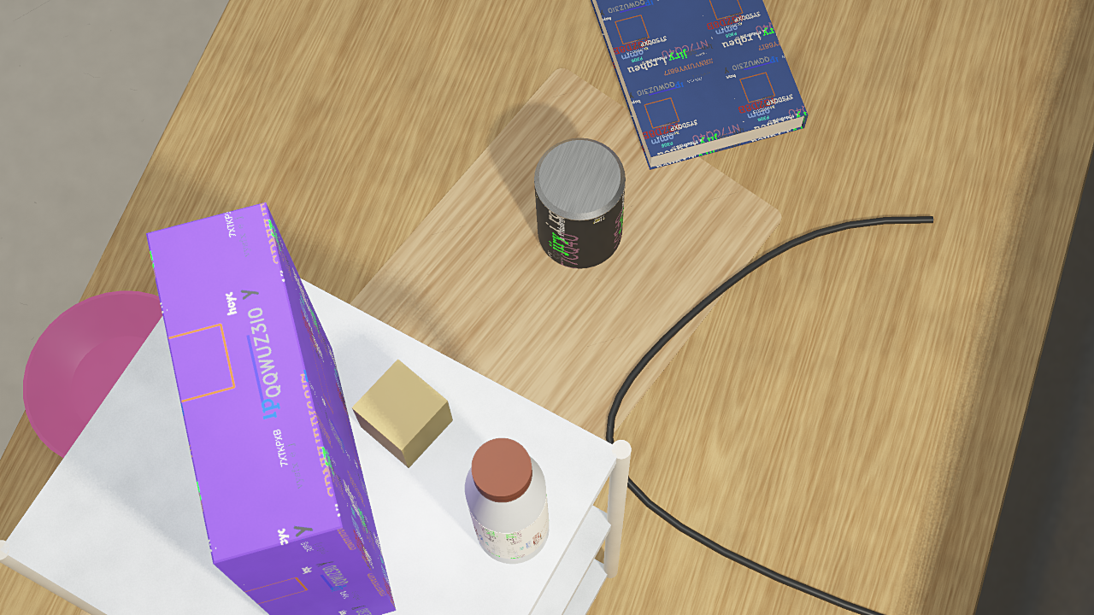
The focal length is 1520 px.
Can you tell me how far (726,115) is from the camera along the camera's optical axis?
1343 mm

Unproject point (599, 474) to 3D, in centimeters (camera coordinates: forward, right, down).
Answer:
(88.7, 3.1, 9.7)

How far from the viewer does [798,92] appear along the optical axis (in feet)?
4.431

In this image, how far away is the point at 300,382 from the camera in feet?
2.265

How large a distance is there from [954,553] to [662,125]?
17.28 inches

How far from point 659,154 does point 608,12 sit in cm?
15.0

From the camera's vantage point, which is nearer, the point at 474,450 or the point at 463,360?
the point at 474,450

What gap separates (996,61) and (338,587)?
0.884 m

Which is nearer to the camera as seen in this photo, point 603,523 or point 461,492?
point 461,492

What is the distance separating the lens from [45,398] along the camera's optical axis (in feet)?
4.179

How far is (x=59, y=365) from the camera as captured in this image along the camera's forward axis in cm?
128.9

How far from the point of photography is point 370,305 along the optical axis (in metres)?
1.312

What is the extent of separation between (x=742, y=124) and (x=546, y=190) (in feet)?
0.709

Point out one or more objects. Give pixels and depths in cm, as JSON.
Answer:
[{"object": "bottle", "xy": [508, 501], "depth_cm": 75.8}, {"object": "can", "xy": [579, 202], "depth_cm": 122.2}]

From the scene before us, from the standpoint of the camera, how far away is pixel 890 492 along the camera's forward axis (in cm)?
124.4

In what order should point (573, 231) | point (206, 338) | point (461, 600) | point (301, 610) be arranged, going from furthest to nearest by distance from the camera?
1. point (573, 231)
2. point (461, 600)
3. point (301, 610)
4. point (206, 338)

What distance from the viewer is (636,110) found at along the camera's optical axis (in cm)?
134.6

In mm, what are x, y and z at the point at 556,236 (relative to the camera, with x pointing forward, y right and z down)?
(1264, 8, -59)
